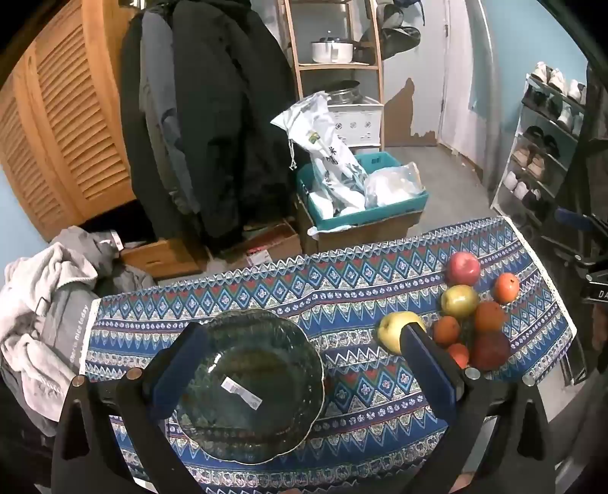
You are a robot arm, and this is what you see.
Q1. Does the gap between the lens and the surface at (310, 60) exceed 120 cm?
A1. No

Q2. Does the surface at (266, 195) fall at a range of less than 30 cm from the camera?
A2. No

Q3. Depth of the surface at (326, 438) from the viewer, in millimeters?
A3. 251

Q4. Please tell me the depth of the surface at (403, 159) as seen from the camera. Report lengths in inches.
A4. 57.3

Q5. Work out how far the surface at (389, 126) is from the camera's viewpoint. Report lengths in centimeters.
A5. 147.6

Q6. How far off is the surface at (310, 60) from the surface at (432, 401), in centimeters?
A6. 103.0

